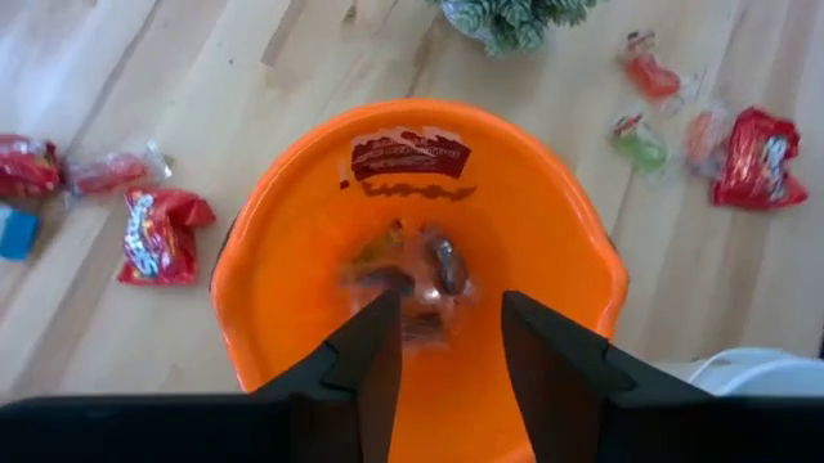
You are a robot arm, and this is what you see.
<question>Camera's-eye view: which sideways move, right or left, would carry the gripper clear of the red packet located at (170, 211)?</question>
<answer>right</answer>
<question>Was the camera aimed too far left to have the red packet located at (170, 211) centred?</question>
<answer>no</answer>
